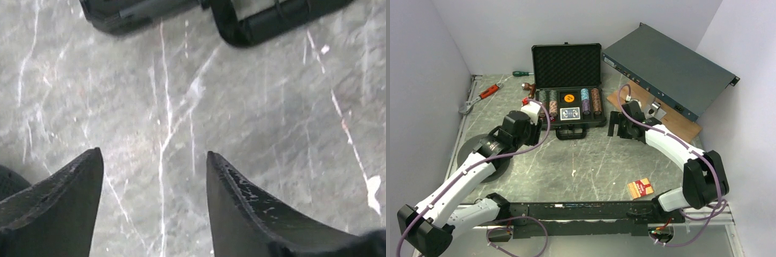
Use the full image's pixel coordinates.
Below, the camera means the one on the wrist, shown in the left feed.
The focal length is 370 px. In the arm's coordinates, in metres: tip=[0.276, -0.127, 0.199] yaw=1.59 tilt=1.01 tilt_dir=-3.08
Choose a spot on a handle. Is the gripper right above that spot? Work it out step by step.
Handle: pixel (293, 1)
Spot straight below the gripper: (175, 158)
Offset right in the picture ≈ 0.101 m
Offset up in the picture ≈ 0.134 m
Picture right, in the arm's axes = (cos(yaw), sin(yaw)) = (cos(1.59), sin(1.59)) = (-0.019, 1.000)
Picture up, in the arm's axes = (-sin(yaw), cos(yaw)) = (-1.000, -0.019)
Move = offset right * picture right + offset up * picture up = 0.101 * (-0.019, 1.000) + 0.134 * (-1.000, -0.019) = (-0.136, 0.098) m
Goal = tip + move = (0.276, -0.127) + (-0.136, 0.098) = (0.140, -0.029) m
Length of the move = sqrt((-0.136)^2 + 0.098^2) = 0.168 m
Lined up (within 0.02 m)? 0.168 >= 0.02, so no
